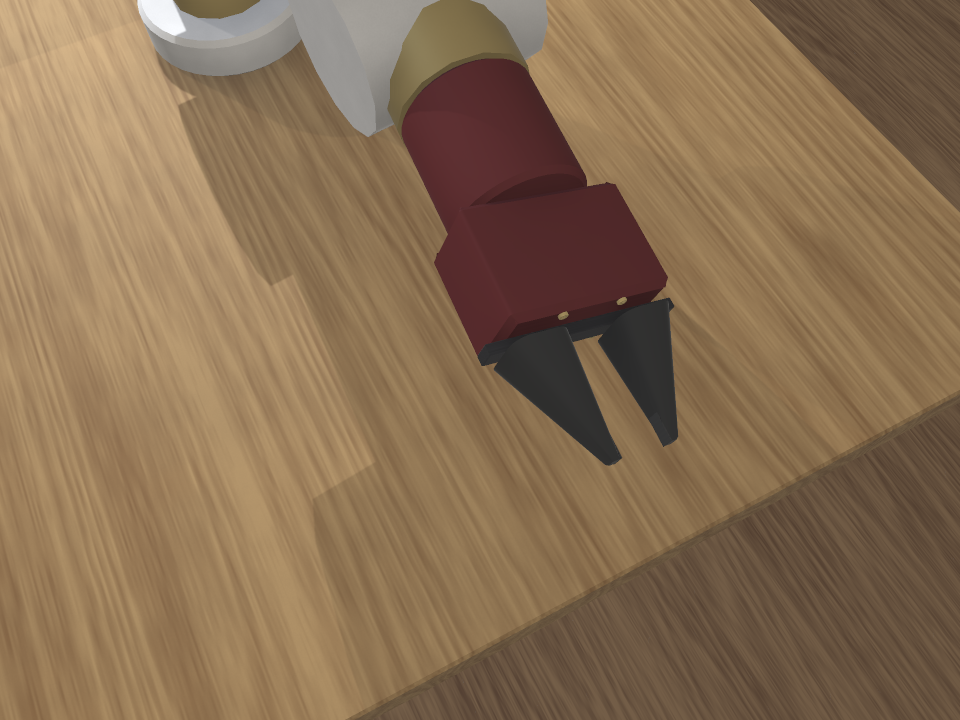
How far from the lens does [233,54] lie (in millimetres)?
676

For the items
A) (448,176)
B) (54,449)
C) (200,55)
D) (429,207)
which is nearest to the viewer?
(448,176)

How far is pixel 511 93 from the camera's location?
0.432 m

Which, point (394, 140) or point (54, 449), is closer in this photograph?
point (54, 449)

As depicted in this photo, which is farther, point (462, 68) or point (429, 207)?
point (429, 207)

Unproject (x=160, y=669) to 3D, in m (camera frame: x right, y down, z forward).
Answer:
(-0.173, 0.168, 0.483)

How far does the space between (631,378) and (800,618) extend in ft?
3.506

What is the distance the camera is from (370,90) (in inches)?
17.82

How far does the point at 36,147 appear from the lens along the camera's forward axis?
667mm

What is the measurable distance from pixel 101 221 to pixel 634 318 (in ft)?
1.346

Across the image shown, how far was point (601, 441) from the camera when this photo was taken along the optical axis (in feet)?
1.289

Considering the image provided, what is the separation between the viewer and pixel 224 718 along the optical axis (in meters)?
0.470

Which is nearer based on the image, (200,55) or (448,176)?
(448,176)

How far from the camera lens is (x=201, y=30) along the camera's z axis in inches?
26.48

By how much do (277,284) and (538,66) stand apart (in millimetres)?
271

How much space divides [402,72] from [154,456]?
276 mm

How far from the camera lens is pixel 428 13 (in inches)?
17.53

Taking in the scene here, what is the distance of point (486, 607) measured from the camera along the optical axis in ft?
1.620

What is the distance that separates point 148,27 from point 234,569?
42.8 centimetres

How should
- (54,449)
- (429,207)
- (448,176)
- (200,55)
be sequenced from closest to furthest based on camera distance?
(448,176) < (54,449) < (429,207) < (200,55)

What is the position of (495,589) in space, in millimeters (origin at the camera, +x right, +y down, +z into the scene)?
(9, 129, 498)

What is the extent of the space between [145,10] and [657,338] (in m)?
0.504

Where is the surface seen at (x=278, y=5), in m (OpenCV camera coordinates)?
(-0.155, -0.273, 0.684)
